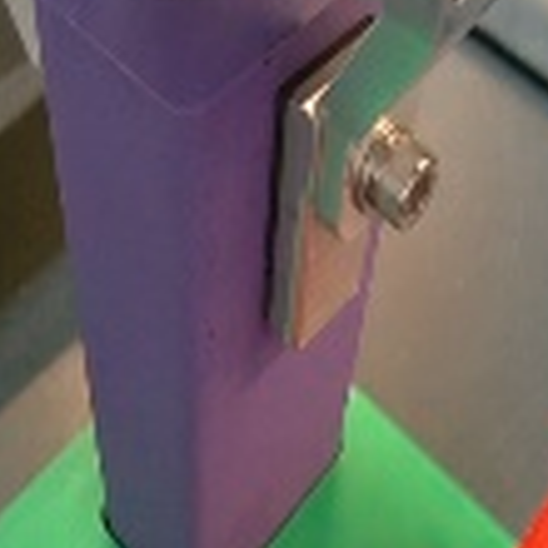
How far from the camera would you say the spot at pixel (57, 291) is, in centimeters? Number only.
30.7
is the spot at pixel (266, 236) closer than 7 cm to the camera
no
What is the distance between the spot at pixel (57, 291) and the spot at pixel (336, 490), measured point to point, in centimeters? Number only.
13.8
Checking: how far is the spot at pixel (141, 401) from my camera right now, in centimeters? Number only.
16.4
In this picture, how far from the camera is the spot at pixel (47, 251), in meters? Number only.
0.313
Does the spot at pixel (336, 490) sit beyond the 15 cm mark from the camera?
yes
